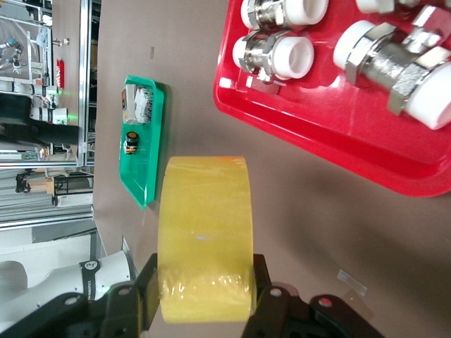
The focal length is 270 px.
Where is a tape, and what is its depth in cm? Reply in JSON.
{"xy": [206, 250], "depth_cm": 13.8}
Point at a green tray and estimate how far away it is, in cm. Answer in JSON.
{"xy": [138, 167], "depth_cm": 81.4}
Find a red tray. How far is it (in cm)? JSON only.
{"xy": [342, 122], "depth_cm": 27.8}
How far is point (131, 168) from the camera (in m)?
0.857
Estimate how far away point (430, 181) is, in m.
0.192
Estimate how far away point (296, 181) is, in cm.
33.3
